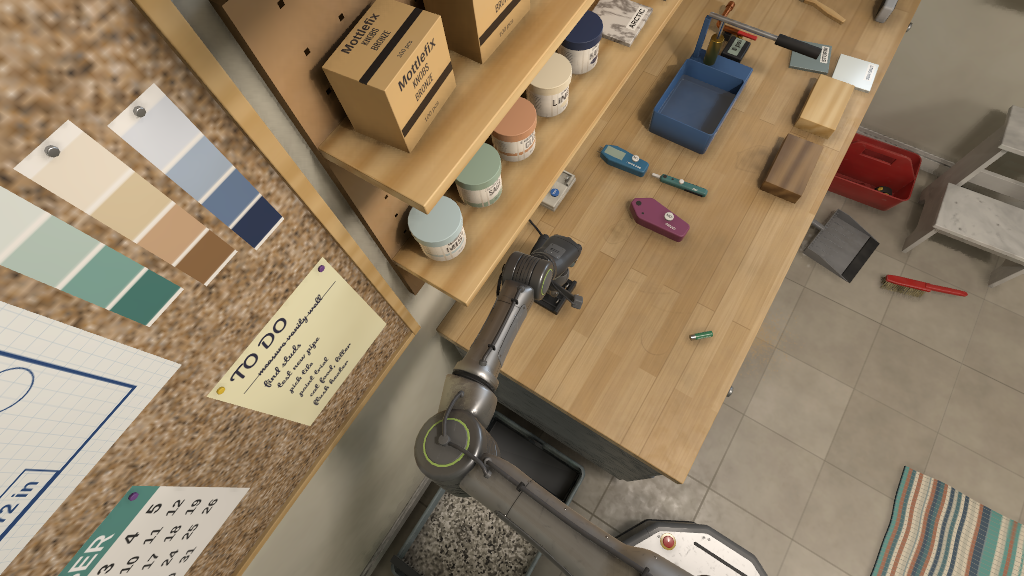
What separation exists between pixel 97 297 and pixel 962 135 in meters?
2.78

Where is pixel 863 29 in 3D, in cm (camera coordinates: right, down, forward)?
(98.6, -72.5, 142.5)

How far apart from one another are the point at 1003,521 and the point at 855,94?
1.56 meters

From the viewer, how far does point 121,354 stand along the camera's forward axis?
46.4cm

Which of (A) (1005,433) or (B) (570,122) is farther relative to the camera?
(A) (1005,433)

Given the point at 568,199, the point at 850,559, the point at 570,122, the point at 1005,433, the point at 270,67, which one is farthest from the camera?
the point at 1005,433

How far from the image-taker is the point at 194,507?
681 millimetres

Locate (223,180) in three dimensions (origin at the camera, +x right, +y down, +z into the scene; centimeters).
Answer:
(-26.5, -9.9, 46.7)

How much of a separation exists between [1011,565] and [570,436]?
5.050ft

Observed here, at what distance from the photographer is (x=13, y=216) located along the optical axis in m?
0.34

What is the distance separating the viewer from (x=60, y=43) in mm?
316

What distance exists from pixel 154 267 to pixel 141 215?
0.182ft

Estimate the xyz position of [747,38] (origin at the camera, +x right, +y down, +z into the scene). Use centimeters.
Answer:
(66.8, -70.7, 144.0)

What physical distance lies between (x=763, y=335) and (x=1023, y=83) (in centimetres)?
123.4

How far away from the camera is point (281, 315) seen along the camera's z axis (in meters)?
0.64

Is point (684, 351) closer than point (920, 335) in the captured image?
Yes

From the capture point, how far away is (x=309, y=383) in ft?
2.56

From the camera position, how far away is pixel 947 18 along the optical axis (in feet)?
5.77

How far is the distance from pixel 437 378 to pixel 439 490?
22.71 inches

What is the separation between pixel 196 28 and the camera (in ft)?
1.29

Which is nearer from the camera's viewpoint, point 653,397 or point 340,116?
point 340,116

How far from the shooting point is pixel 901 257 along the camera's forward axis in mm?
2111

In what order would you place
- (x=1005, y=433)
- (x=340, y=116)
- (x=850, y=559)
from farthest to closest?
(x=1005, y=433) → (x=850, y=559) → (x=340, y=116)
